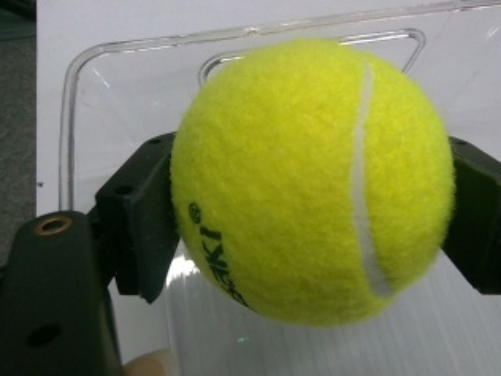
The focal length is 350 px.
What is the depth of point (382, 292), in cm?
6.1
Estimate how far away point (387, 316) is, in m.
0.146
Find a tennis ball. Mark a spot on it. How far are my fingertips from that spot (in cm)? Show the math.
Where the fingertips would meet: pixel (295, 170), depth ≈ 10.8 cm
Tennis ball: pixel (311, 165), depth ≈ 5.0 cm
Forward = object depth - fingertip depth = 5.0 - 10.8 = -5.8 cm
Right of the fingertips ≈ 0.0 cm
Down from the fingertips ≈ 0.2 cm
Distance = √(forward² + right² + down²) = √((-5.8)² + 0.0² + 0.2²) = 5.8 cm
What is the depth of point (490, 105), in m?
0.195
